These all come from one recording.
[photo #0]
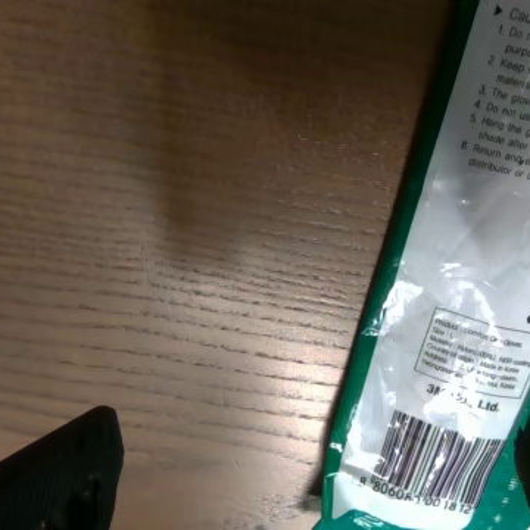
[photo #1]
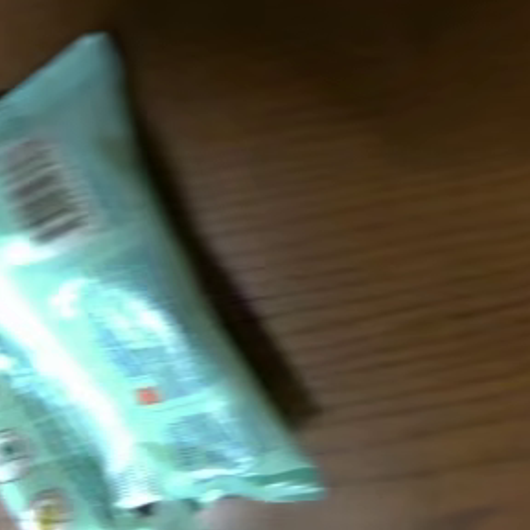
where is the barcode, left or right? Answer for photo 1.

left

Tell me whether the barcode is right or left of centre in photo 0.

right

